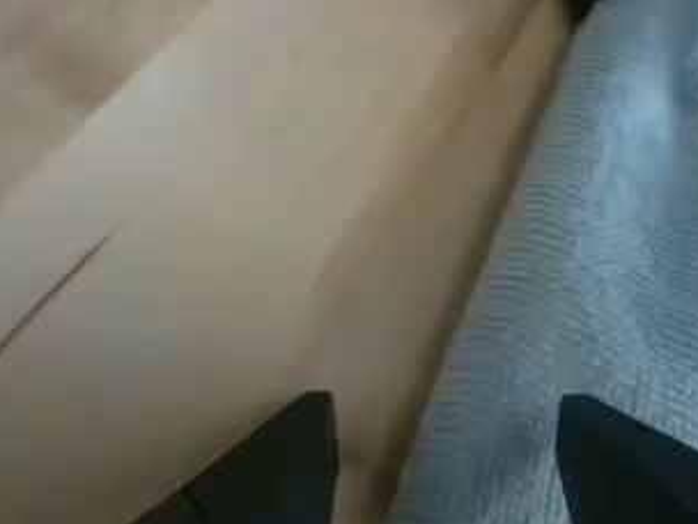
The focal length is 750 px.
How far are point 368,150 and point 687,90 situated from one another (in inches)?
3.26

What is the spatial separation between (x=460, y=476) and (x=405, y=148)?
5.2 cm

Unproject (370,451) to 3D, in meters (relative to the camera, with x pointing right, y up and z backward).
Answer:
(0.003, -0.027, -0.105)

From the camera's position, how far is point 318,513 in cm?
8.6

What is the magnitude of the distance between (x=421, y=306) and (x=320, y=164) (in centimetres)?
2.7

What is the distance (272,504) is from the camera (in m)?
0.07

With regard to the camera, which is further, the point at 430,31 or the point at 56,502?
the point at 430,31

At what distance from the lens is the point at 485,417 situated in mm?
106

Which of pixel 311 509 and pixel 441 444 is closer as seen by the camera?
pixel 311 509

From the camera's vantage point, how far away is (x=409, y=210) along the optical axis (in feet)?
0.39

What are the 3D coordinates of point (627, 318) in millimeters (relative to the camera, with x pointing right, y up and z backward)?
(49, -10, -128)

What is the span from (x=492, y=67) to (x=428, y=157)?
0.03 m

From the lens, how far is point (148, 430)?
89mm

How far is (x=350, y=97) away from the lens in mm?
116

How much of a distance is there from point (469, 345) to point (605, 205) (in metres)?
0.04

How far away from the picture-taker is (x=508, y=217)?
0.13 metres

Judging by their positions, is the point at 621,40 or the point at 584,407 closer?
the point at 584,407

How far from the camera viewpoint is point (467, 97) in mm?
131

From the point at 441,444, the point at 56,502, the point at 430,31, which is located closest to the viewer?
the point at 56,502

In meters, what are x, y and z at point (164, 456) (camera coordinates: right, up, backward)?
(-0.022, -0.023, -0.090)

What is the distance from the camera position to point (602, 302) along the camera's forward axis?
12.5cm

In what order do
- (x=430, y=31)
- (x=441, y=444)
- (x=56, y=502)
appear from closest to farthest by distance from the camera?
(x=56, y=502), (x=441, y=444), (x=430, y=31)

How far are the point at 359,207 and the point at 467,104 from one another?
0.03 meters
